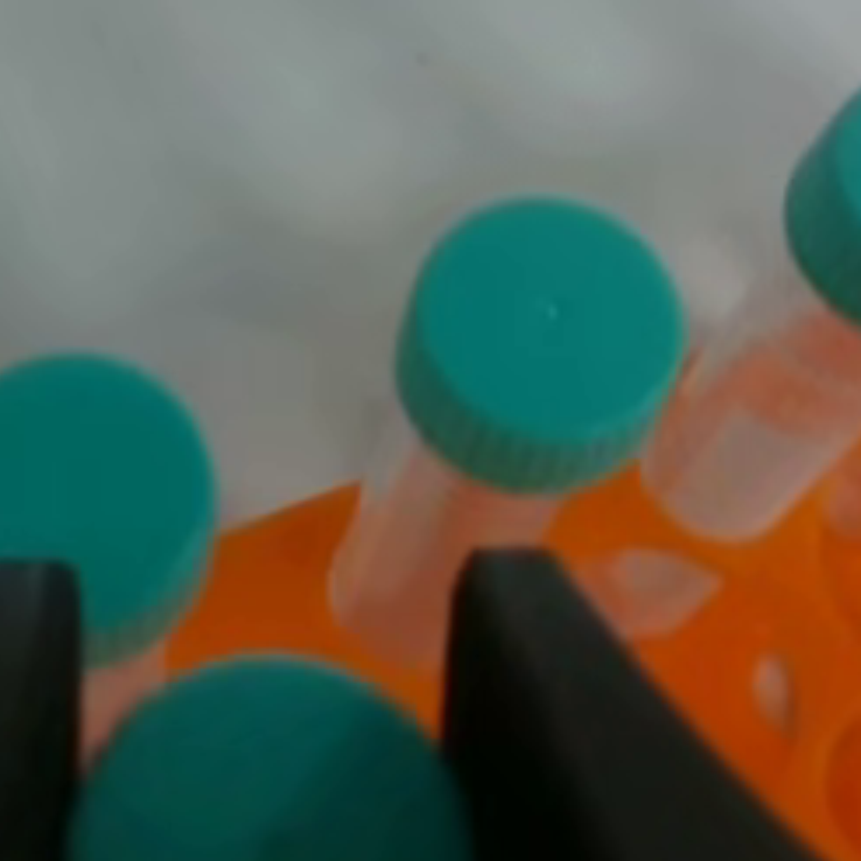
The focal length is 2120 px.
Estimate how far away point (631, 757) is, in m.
0.10
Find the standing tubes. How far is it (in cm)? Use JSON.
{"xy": [540, 355], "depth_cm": 17.8}
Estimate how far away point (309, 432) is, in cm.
31.0
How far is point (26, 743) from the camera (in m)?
0.10
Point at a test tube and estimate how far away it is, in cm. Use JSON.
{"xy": [264, 855], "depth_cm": 10.1}
